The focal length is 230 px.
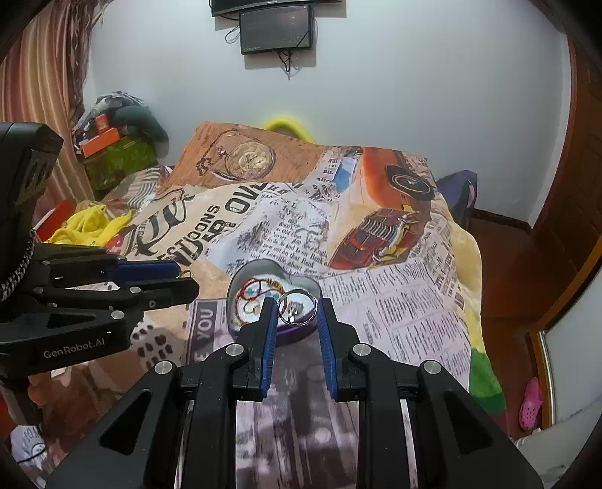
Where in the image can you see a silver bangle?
[297,306]

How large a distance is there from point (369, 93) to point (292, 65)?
45.0 cm

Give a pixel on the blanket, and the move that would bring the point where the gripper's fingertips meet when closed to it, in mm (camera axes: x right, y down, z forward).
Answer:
[395,301], offset (113, 22, 110)

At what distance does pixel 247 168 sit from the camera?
545 millimetres

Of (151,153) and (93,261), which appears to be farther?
(151,153)

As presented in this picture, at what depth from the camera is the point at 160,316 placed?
0.220 metres

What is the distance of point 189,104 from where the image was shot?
3.967 feet

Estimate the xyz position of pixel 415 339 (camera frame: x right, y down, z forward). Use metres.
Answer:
(0.125, 0.093, 0.203)

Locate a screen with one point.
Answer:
(277, 27)

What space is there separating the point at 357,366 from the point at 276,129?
54.89 inches

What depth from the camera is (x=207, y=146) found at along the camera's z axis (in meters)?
0.584

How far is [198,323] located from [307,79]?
130.4cm

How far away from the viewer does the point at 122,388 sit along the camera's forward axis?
0.444 ft

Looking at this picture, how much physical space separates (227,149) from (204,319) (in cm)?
48.1

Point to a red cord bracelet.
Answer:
(253, 287)

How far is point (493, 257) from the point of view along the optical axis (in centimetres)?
105.4

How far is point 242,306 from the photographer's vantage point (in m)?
0.227

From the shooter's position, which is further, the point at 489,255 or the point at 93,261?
the point at 489,255

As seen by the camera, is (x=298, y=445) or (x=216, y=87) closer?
(x=298, y=445)

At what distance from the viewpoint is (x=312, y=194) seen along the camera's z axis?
462mm

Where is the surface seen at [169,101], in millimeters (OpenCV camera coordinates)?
(-861, -1016, 1193)
